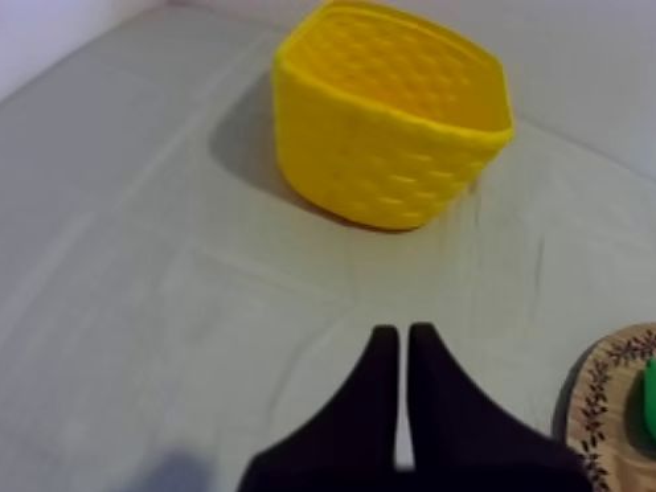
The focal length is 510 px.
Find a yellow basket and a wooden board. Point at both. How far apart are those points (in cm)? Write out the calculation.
Yellow basket: at (394, 123), depth: about 33.9 cm
Wooden board: at (635, 470), depth: about 32.1 cm
Difference across the image: about 30.3 cm
Depth difference = 33.9 - 32.1 = 1.8 cm
Total distance = sqrt(difference across the image^2 + depth difference^2) = sqrt(30.3^2 + 1.8^2) = 30.4 cm
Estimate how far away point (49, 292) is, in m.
0.29
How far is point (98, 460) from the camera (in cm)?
23.1
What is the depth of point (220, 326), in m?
0.32
